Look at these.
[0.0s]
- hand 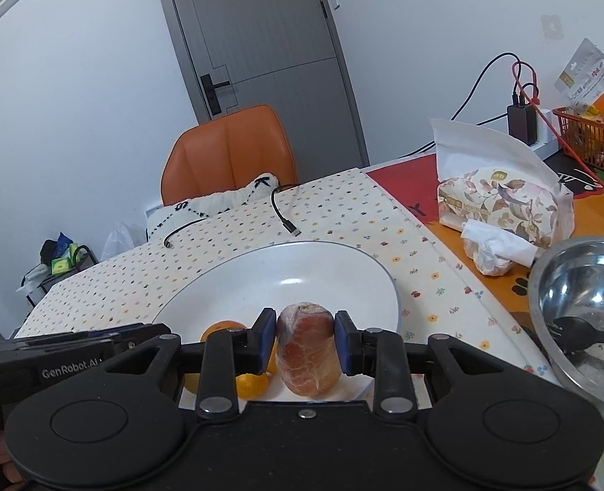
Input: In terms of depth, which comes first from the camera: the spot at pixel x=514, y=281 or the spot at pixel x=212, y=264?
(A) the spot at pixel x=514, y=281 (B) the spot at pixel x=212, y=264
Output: A
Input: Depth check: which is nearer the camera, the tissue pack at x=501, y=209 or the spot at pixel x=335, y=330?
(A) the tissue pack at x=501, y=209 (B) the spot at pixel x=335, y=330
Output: B
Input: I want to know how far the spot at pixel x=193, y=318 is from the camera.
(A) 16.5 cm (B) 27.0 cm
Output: B
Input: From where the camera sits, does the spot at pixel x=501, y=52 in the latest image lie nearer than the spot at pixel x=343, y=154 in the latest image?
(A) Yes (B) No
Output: A
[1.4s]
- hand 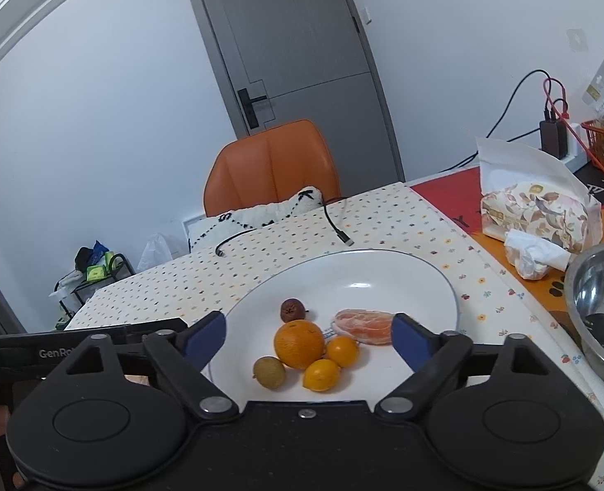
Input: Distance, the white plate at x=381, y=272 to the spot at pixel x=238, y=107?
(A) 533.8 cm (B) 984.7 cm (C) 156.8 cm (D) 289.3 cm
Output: C
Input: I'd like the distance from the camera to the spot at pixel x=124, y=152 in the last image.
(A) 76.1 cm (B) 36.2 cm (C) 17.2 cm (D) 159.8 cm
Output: D
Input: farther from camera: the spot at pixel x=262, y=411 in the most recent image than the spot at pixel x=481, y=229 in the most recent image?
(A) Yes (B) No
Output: B
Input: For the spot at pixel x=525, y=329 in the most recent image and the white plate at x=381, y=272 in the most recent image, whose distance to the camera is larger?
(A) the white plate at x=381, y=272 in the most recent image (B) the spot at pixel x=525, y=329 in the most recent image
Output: A
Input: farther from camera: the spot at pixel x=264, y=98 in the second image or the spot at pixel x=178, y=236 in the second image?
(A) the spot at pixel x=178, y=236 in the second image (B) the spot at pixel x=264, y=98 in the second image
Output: A
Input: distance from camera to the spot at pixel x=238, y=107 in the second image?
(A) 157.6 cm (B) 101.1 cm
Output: A
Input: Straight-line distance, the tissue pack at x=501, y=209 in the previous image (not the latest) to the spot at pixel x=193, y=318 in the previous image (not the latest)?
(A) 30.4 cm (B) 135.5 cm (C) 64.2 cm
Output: A
